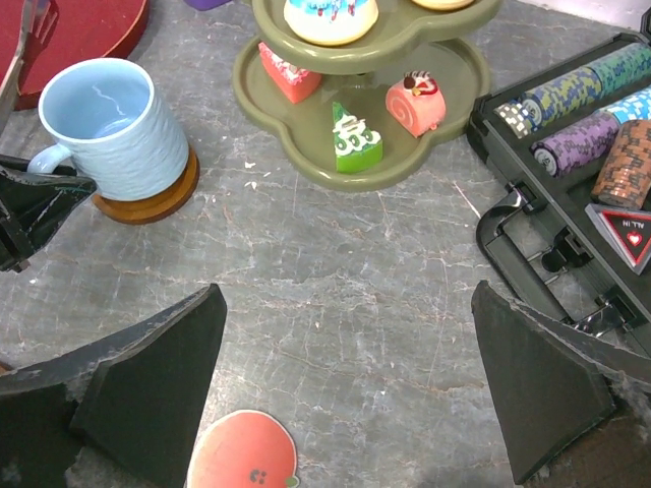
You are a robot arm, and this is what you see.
Would a small move of the gripper to the camera's left take it farther from the mug?
no
After spinning the image a half circle, would the brown coaster at (137,212) lie left or right of centre?
right
